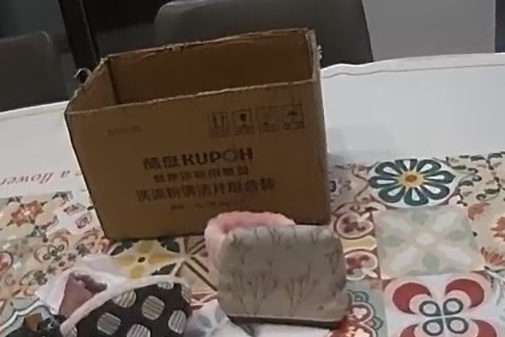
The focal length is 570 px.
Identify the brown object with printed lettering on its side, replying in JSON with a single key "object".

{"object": "cardboard box"}

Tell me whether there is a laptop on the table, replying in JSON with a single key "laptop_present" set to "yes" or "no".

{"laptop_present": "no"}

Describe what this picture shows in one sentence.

An open cardboard box stands on a table with a colourful patterned tile-like covering, with a grey pouch with a plant print and a black and white patterned fabric item in front of it, and dark chairs behind.

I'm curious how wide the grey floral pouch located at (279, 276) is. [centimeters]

Roughly 10.1 centimetres.

